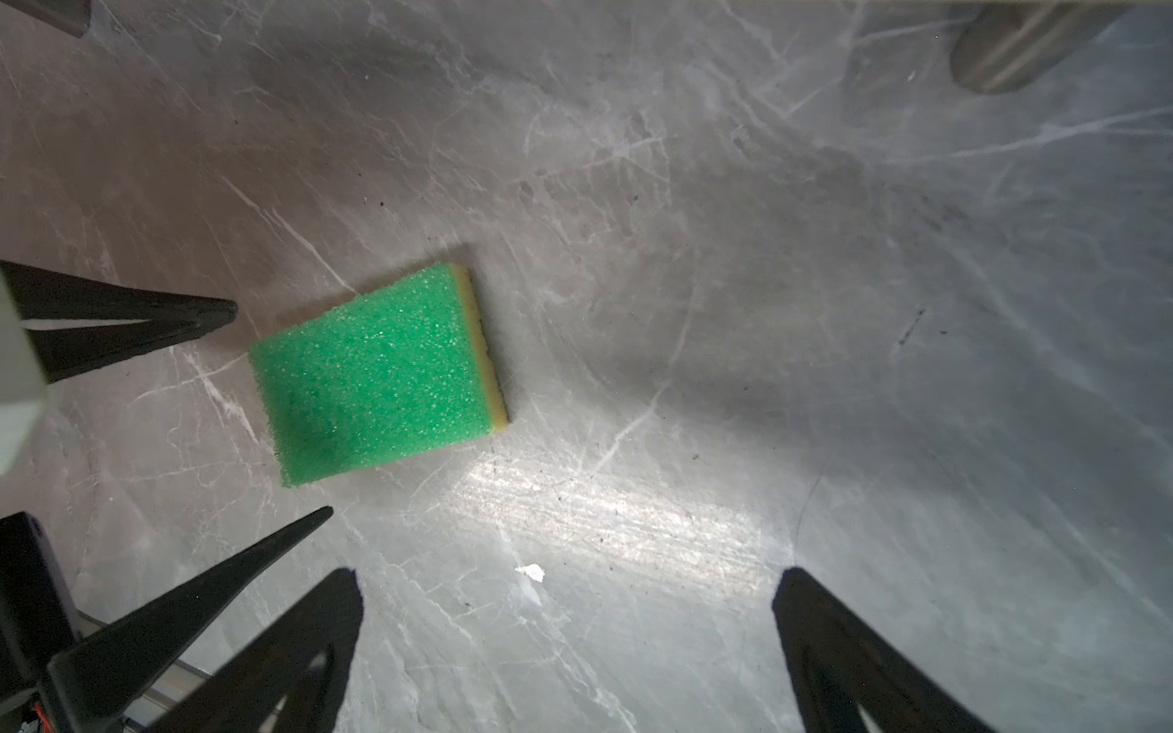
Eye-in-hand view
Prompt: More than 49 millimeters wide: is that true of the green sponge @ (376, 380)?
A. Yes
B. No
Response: A

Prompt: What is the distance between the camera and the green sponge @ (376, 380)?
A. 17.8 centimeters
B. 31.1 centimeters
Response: A

